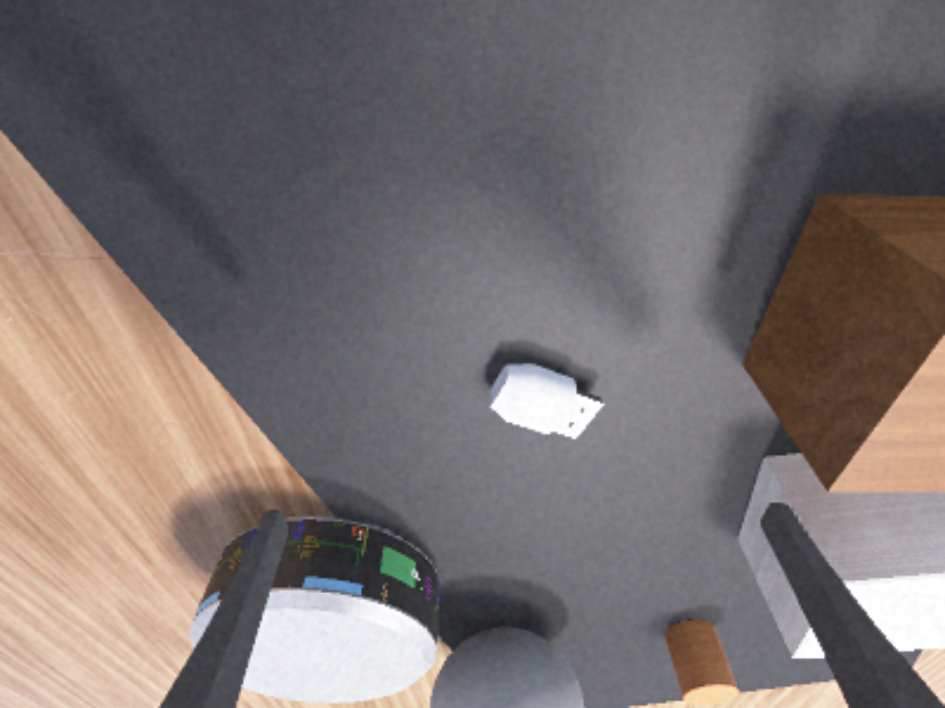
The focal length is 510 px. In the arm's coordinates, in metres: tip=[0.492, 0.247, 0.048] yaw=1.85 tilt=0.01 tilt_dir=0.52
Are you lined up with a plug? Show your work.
Plug: at (542, 400)
Going straight down, the gripper lands at: (514, 404)
Error right in the picture ≈ 0.008 m
Error up in the picture ≈ 0.002 m
Picture right, in the arm's axes = (cos(yaw), sin(yaw)) = (cos(1.85), sin(1.85)) = (-0.276, 0.961)
Picture up, in the arm's axes = (-sin(yaw), cos(yaw)) = (-0.961, -0.276)
Move = error right × picture right + error up × picture up = 0.008 × (-0.276, 0.961) + 0.002 × (-0.961, -0.276) = (-0.004, 0.007) m
Goal = tip + move = (0.492, 0.247) + (-0.004, 0.007) = (0.488, 0.254) m
Length of the move = √((-0.004)² + 0.007²) = 0.008 m
Lined up (within 0.02 m)? 0.008 < 0.02, so yes
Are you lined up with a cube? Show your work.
Cube: at (884, 555)
Going straight down, the gripper lands at: (514, 404)
Error right in the picture ≈ 0.096 m
Error up in the picture ≈ -0.029 m
Picture right, in the arm's axes = (cos(yaw), sin(yaw)) = (cos(1.85), sin(1.85)) = (-0.276, 0.961)
Picture up, in the arm's axes = (-sin(yaw), cos(yaw)) = (-0.961, -0.276)
Move = error right × picture right + error up × picture up = 0.096 × (-0.276, 0.961) + (-0.029) × (-0.961, -0.276) = (0.001, 0.100) m
Goal = tip + move = (0.492, 0.247) + (0.001, 0.100) = (0.493, 0.347) m
Length of the move = √(0.001² + 0.100²) = 0.100 m
Lined up (within 0.02 m)? 0.100 ≥ 0.02, so no
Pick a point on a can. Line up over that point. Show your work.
Can: at (336, 612)
Going straight down, the gripper lands at: (514, 404)
Error right in the picture ≈ -0.053 m
Error up in the picture ≈ -0.061 m
Picture right, in the arm's axes = (cos(yaw), sin(yaw)) = (cos(1.85), sin(1.85)) = (-0.276, 0.961)
Picture up, in the arm's axes = (-sin(yaw), cos(yaw)) = (-0.961, -0.276)
Move = error right × picture right + error up × picture up = -0.053 × (-0.276, 0.961) + (-0.061) × (-0.961, -0.276) = (0.073, -0.034) m
Goal = tip + move = (0.492, 0.247) + (0.073, -0.034) = (0.565, 0.213) m
Length of the move = √(0.073² + (-0.034)²) = 0.081 m
Lined up already (within 0.02 m)? 0.081 ≥ 0.02, so no
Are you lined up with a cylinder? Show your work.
Cylinder: at (700, 664)
Going straight down, the gripper lands at: (514, 404)
Error right in the picture ≈ 0.086 m
Error up in the picture ≈ -0.142 m
Picture right, in the arm's axes = (cos(yaw), sin(yaw)) = (cos(1.85), sin(1.85)) = (-0.276, 0.961)
Picture up, in the arm's axes = (-sin(yaw), cos(yaw)) = (-0.961, -0.276)
Move = error right × picture right + error up × picture up = 0.086 × (-0.276, 0.961) + (-0.142) × (-0.961, -0.276) = (0.113, 0.122) m
Goal = tip + move = (0.492, 0.247) + (0.113, 0.122) = (0.605, 0.369) m
Length of the move = √(0.113² + 0.122²) = 0.166 m
Lined up (within 0.02 m)? 0.166 ≥ 0.02, so no
